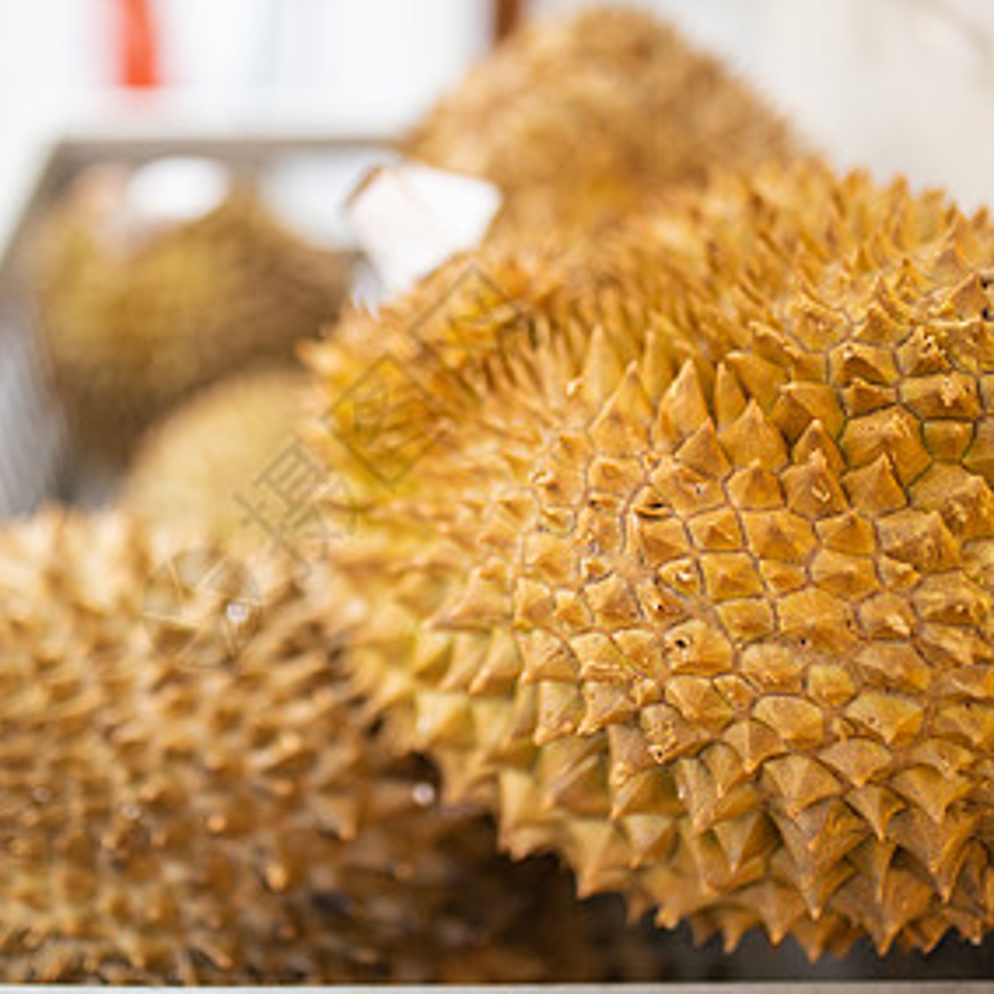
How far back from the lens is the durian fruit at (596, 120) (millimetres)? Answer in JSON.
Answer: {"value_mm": 894}
